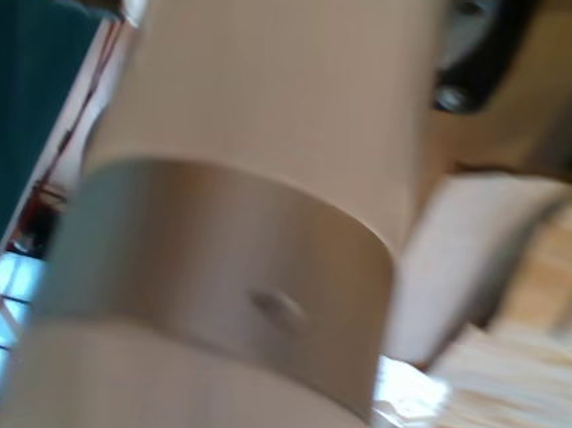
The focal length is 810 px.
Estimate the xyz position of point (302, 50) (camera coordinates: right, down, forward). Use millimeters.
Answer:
(4, -40, 197)

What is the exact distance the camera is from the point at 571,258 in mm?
227

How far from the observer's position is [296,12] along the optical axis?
20.2cm

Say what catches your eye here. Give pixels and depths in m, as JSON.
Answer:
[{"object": "pale arm segment", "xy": [279, 88], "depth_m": 0.191}]

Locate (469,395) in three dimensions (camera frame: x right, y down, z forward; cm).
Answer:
(10.0, 9.9, 45.7)

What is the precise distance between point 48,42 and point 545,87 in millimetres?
851

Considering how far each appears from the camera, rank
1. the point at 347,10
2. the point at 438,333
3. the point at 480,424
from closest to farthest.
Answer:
the point at 347,10
the point at 438,333
the point at 480,424

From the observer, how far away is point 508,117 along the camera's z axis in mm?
342

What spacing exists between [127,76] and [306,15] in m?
0.050

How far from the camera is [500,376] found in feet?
1.297

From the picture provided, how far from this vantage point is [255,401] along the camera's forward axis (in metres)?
0.162

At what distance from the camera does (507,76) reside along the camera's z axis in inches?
12.70

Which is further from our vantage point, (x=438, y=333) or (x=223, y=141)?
(x=438, y=333)

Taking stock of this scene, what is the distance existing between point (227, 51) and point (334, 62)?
0.026 meters

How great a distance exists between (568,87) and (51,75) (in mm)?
863

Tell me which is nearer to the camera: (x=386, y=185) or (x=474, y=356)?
(x=386, y=185)

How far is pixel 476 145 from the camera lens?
1.195 ft

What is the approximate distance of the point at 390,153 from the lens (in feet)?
0.657
